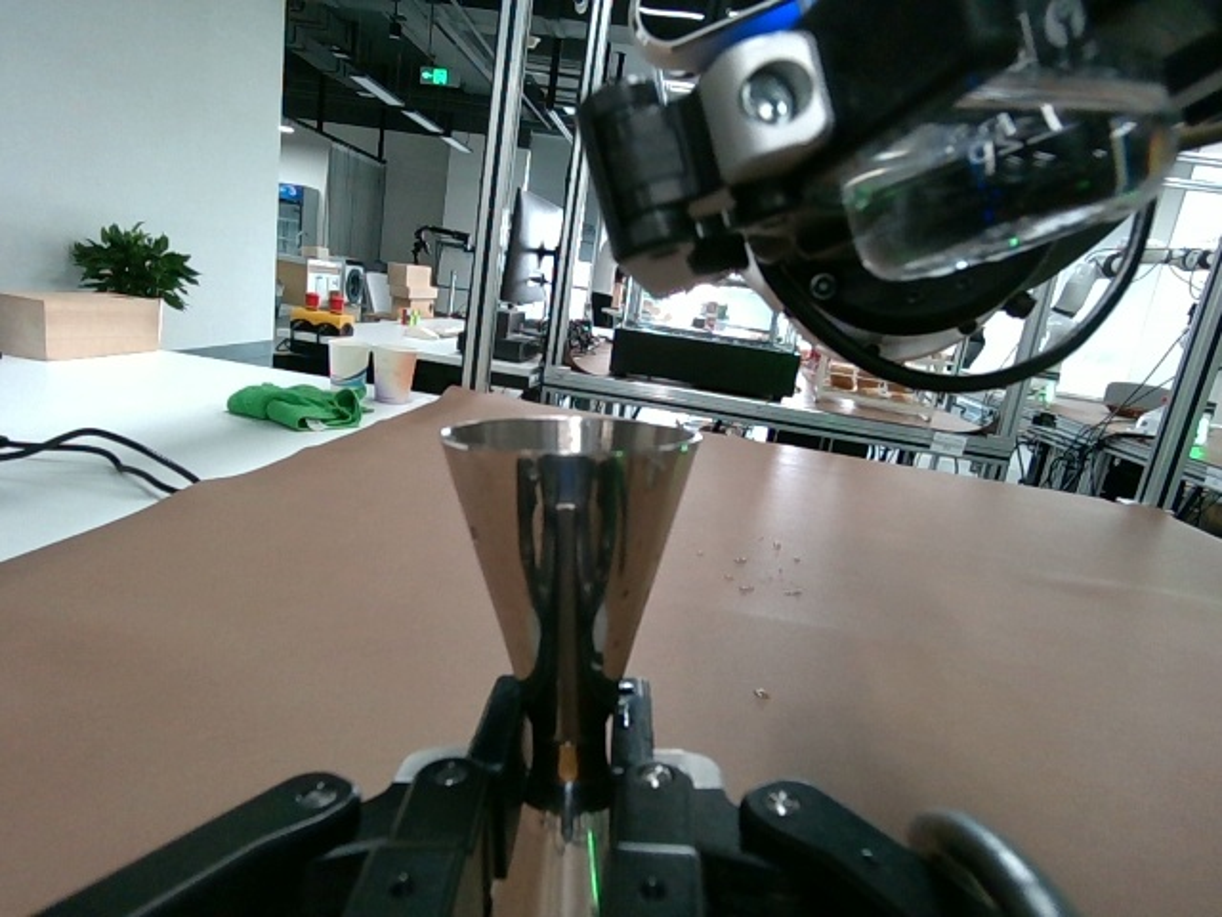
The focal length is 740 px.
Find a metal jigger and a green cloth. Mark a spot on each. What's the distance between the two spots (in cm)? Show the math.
Metal jigger: pixel (569, 497), depth ≈ 11.7 cm
Green cloth: pixel (302, 405), depth ≈ 96.6 cm
Difference across the image ≈ 41.3 cm
Depth difference = 96.6 − 11.7 = 84.9 cm
Straight-line distance = √(difference across the image² + depth difference²) = √(41.3² + 84.9²) = 94.4 cm
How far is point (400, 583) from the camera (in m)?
0.515
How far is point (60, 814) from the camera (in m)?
0.273
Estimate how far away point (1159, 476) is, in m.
1.197
